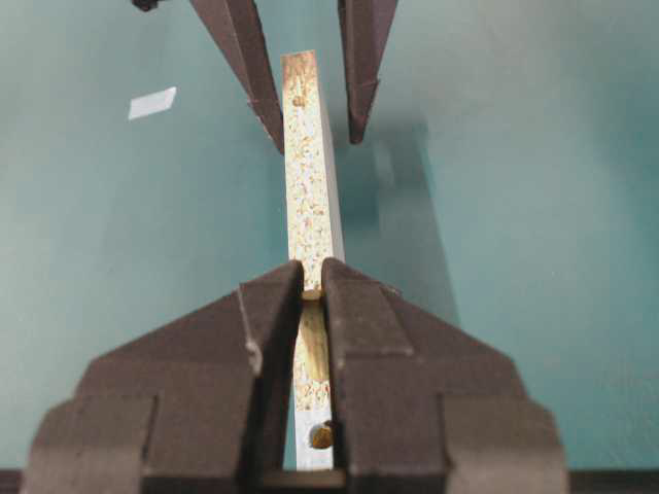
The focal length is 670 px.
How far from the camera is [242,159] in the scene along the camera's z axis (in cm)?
35.1

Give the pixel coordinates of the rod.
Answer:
(311,350)

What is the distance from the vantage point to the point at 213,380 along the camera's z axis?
0.285 feet

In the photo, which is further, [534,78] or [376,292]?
[534,78]

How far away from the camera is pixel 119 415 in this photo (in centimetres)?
8.0

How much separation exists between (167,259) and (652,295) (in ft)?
0.681

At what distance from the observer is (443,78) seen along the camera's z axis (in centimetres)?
36.4

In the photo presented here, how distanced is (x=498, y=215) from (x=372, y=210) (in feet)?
0.186

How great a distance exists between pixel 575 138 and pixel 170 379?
0.278 meters

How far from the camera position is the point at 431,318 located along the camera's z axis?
0.108 meters

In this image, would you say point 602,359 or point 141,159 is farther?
point 141,159

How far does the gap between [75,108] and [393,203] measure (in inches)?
8.73

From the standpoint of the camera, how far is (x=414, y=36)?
0.396 meters

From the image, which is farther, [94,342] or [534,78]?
[534,78]

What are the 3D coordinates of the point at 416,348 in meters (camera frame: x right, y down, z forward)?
(0.013, 0.013, 0.095)

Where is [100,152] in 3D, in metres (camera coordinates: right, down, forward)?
(-0.127, -0.058, 0.378)

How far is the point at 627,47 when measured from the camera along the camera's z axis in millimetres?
354

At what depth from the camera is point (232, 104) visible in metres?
0.384
